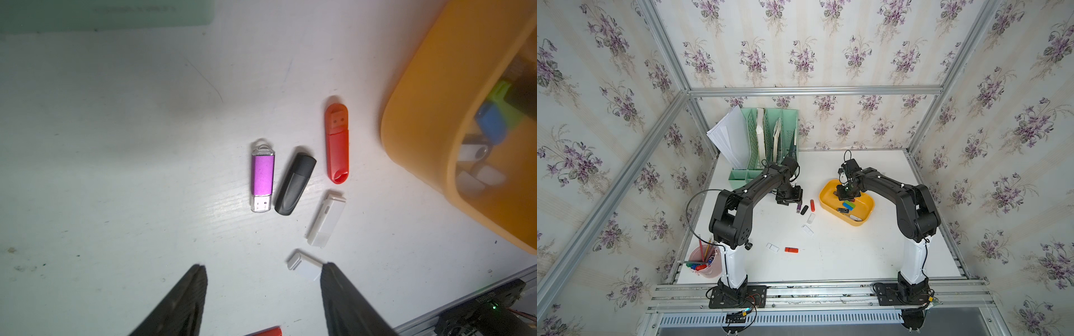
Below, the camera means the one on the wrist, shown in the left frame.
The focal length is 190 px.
[request] how far ahead of the gripper tips is the purple flash drive @ (262, 174) along its axis
Measure in mm. Number only.
[reply] 62
[request] How far forward of the tool tip is the storage box @ (421, 116), along the tool axis in mm? Number only.
[reply] 60
[request] Q: in the tool frame, how should the end effector translate to align with the storage box @ (421, 116) in mm? Number only. Positive means right and down.
[reply] 101, -60
[request] How far left or right of the fingertips is the purple flash drive @ (262, 174) in mm? Number only. Positive means right.
[reply] -3
[request] My hand camera: how far up or down to the purple flash drive @ (262, 174) from my aim in mm? Number only. Use signs: + is down.
[reply] -18
